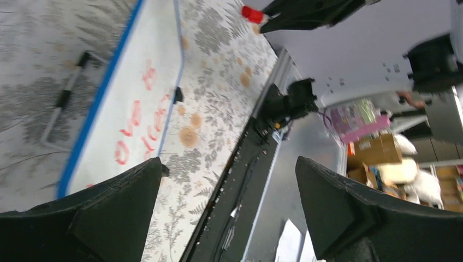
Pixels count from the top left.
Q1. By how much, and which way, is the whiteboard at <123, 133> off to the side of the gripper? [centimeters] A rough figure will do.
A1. left 11 centimeters

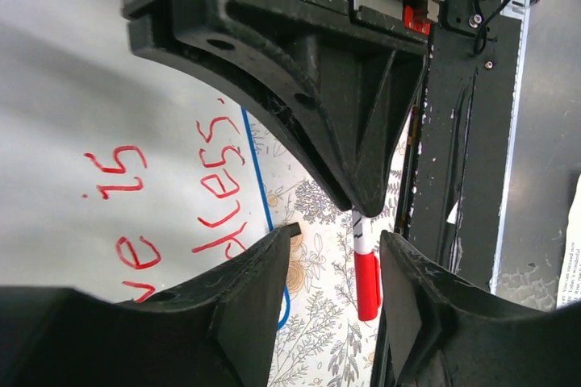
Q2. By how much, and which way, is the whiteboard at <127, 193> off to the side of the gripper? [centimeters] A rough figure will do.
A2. left 13 centimeters

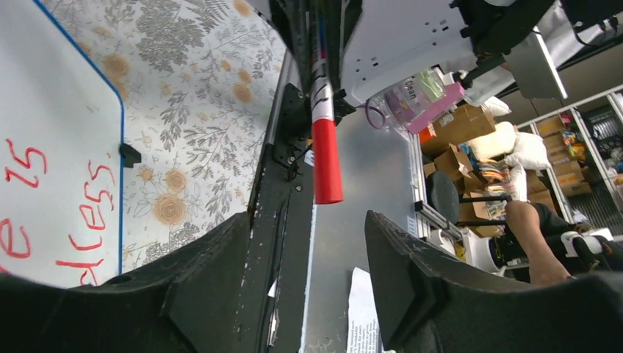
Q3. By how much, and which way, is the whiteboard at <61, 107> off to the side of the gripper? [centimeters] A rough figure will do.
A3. left 21 centimeters

